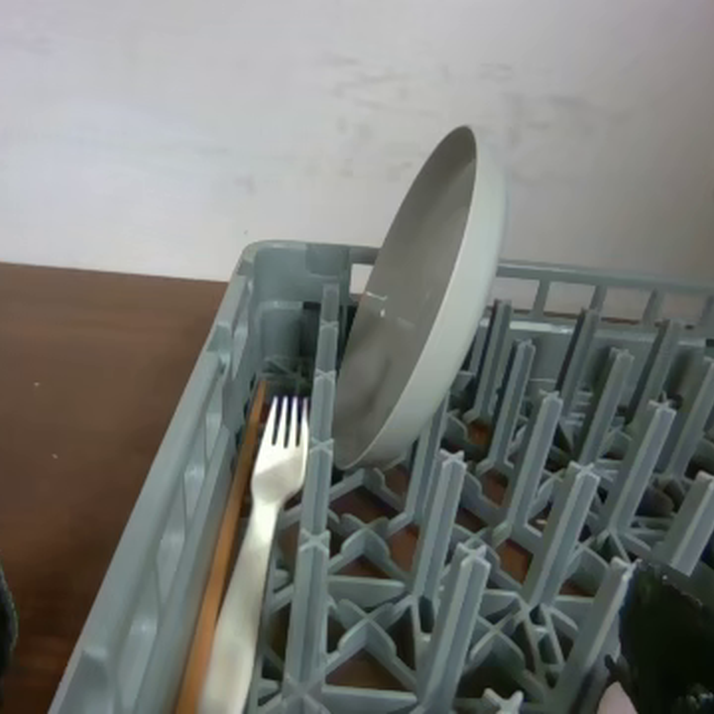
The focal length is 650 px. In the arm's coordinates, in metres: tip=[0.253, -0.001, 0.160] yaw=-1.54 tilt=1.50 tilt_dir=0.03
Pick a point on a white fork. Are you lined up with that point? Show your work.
White fork: pixel (284, 447)
Going straight down, the gripper lands: below the picture
Offset right in the picture: about -0.009 m
Offset up in the picture: about 0.187 m
Picture right, in the arm's axes = (cos(yaw), sin(yaw)) = (cos(-1.54), sin(-1.54)) = (0.031, -1.000)
Picture up, in the arm's axes = (-sin(yaw), cos(yaw)) = (1.000, 0.031)
Move = offset right * picture right + offset up * picture up = -0.009 * (0.031, -1.000) + 0.187 * (1.000, 0.031) = (0.187, 0.015) m
Goal = tip + move = (0.253, -0.001) + (0.187, 0.015) = (0.440, 0.014) m
Length of the move = sqrt(0.187^2 + 0.015^2) = 0.188 m
Lined up (within 0.02 m)? 0.188 >= 0.02, so no
